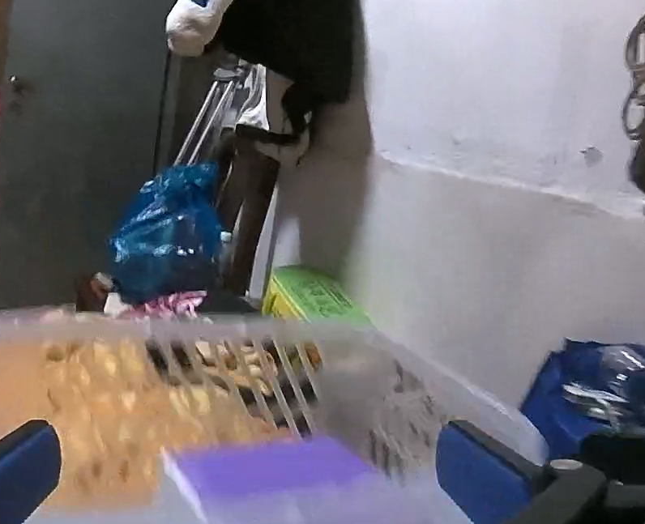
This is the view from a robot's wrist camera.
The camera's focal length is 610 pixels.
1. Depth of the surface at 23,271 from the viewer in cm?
Somewhere near 242 cm.
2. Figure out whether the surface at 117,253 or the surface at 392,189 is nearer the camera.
The surface at 392,189 is nearer the lens.
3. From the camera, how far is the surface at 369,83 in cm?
Roughly 137 cm.
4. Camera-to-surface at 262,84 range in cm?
149 cm or so.
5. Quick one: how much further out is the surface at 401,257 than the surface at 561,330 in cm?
About 35 cm.
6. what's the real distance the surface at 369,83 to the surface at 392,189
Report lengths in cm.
Looks like 27 cm.
